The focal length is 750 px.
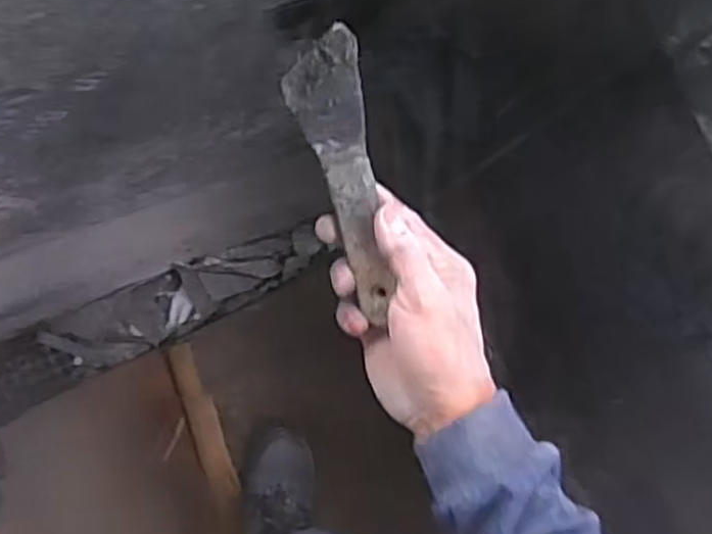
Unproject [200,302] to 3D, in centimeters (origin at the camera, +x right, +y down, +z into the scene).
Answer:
(-26.8, 6.2, 128.1)

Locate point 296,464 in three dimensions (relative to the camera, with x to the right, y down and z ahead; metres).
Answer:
(-0.099, 0.323, 1.229)

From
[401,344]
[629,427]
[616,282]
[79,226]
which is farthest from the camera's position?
[79,226]

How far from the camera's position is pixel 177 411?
128.0 cm

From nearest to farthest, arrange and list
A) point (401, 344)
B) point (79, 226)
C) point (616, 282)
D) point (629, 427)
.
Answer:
1. point (401, 344)
2. point (616, 282)
3. point (629, 427)
4. point (79, 226)

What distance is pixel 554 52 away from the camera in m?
0.644

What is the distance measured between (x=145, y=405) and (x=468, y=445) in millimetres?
972

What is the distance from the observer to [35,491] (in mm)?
1237

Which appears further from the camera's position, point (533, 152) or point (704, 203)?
point (533, 152)

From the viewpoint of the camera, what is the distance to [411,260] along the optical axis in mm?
420

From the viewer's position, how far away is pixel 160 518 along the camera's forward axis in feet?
4.116

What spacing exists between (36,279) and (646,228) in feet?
2.794

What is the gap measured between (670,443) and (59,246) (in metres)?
0.835

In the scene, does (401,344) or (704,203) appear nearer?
(401,344)

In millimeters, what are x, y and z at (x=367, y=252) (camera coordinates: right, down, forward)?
(6, -8, 441)

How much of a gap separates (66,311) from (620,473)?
885mm

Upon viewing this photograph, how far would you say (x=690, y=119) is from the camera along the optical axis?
536 millimetres

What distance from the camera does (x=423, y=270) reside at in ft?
1.374

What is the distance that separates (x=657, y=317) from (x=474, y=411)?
0.344 meters

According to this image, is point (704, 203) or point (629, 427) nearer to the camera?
point (704, 203)

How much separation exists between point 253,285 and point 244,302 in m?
0.037

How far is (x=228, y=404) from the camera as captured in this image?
4.461ft

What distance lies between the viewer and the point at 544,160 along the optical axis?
2.389 feet
